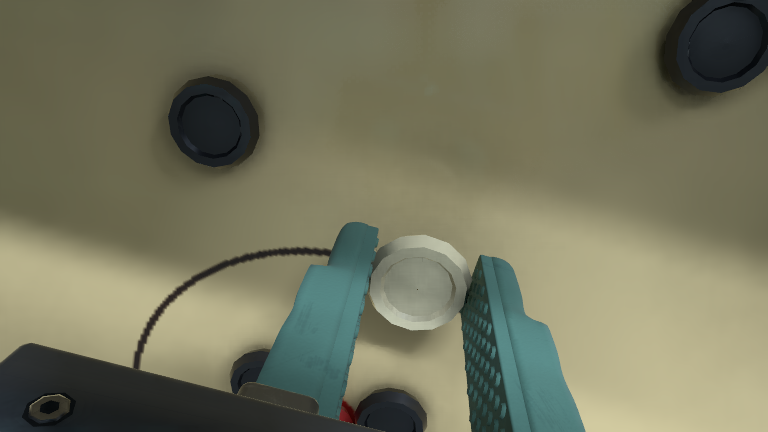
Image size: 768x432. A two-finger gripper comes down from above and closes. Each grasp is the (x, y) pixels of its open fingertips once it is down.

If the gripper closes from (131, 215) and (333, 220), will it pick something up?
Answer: No

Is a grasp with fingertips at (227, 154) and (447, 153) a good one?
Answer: No

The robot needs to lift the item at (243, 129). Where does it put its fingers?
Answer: [[172, 49], [262, 188]]

